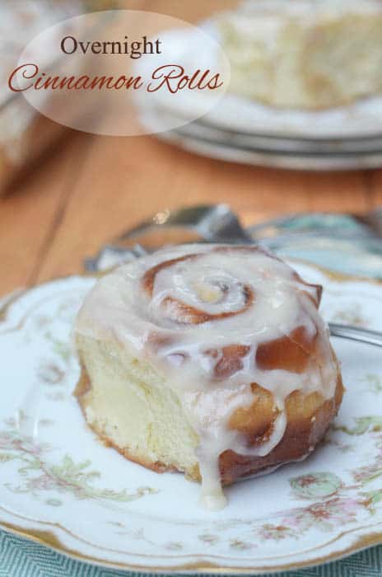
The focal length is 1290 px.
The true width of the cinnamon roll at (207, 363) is 90 millimeters.
